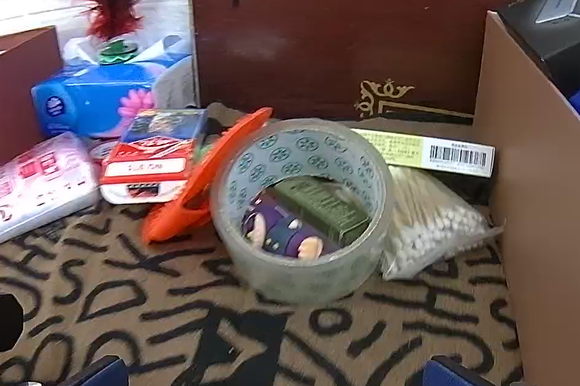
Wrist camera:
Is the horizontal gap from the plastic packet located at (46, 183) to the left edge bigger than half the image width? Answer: no
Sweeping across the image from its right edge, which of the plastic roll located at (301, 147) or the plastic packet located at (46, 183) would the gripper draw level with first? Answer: the plastic roll
